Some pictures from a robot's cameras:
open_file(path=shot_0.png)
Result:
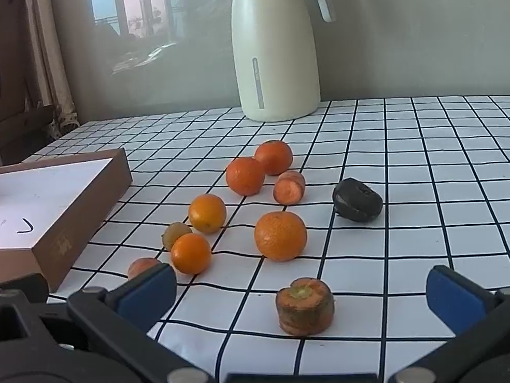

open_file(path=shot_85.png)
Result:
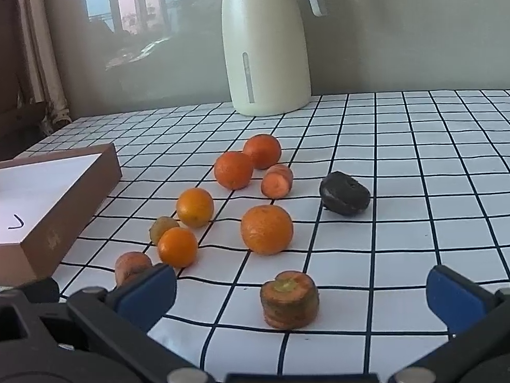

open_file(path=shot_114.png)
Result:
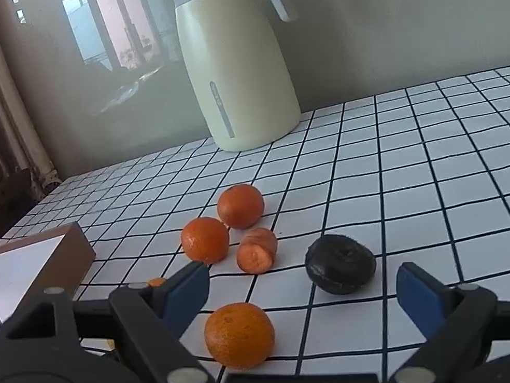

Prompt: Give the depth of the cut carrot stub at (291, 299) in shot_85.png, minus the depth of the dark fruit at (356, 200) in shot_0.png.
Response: -4.0 inches

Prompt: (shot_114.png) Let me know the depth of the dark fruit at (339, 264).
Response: around 8.9 inches

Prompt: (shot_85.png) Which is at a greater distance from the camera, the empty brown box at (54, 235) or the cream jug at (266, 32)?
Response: the cream jug

